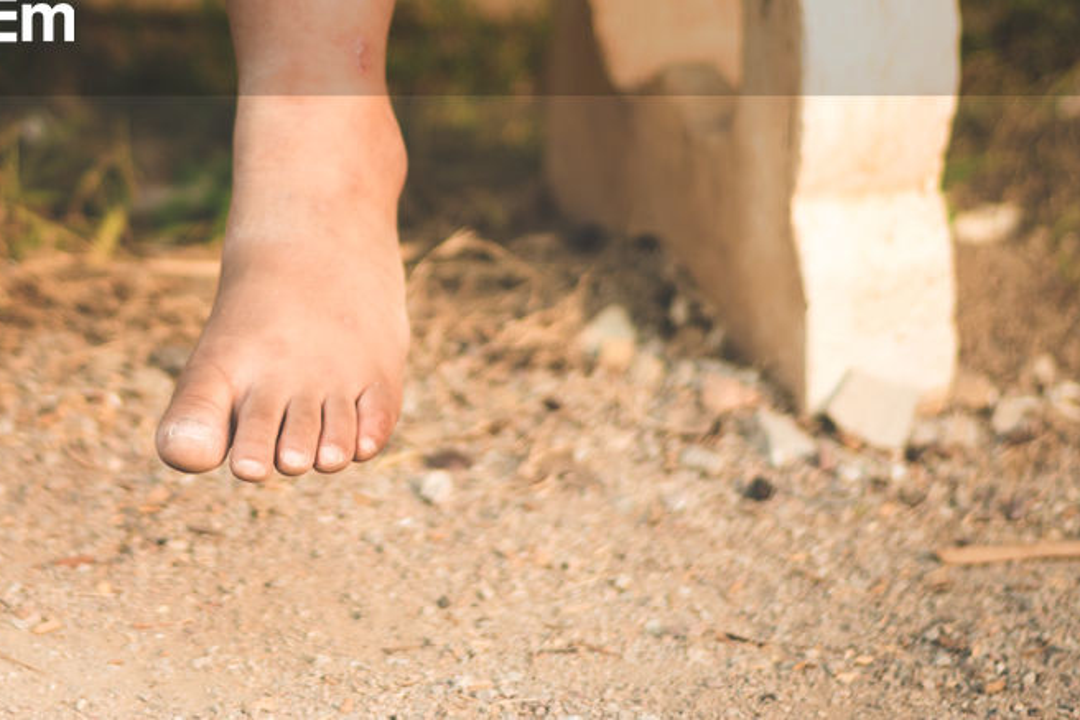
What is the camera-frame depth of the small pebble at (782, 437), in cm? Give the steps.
Edges: (764, 407), (787, 466)
Actual size across the line of sight ≈ 2.2 cm
Apparent size = √((787 - 764)² + (466 - 407)²) = 63 px
Focal length ≈ 4770 px
Depth = focal length × actual size / apparent size = 4770 × 2.2 / 63 = 166.6 cm
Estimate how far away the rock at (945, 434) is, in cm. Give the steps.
Edges: (908, 441), (982, 432)
Actual size across the line of sight ≈ 2.6 cm
Apparent size = √((982 - 908)² + (441 - 432)²) = 75 px
Depth = focal length × actual size / apparent size = 4770 × 2.6 / 75 = 165.4 cm
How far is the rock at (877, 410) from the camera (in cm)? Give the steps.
Edges: (826, 403), (911, 432)
Actual size across the line of sight ≈ 3.1 cm
Apparent size = √((911 - 826)² + (432 - 403)²) = 90 px
Depth = focal length × actual size / apparent size = 4770 × 3.1 / 90 = 164.3 cm
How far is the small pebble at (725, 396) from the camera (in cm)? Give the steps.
Edges: (698, 393), (760, 393)
Actual size across the line of sight ≈ 2.2 cm
Apparent size = 760 - 698 = 62 px
Depth = focal length × actual size / apparent size = 4770 × 2.2 / 62 = 169.3 cm
